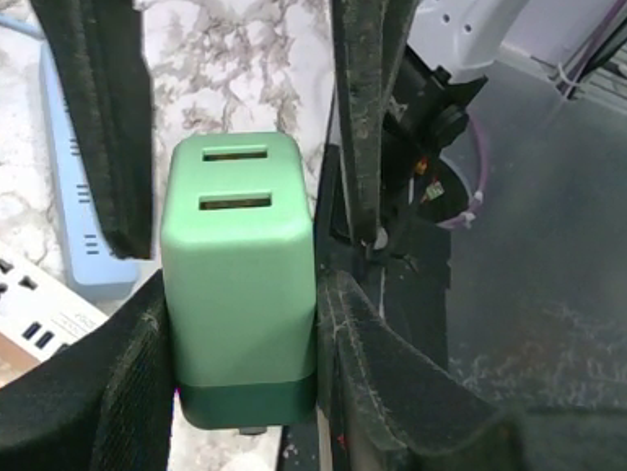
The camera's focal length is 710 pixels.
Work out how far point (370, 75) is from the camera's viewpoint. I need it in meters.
0.127
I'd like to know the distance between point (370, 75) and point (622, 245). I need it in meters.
0.697
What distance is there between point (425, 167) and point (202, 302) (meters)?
0.575
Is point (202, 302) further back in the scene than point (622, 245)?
No
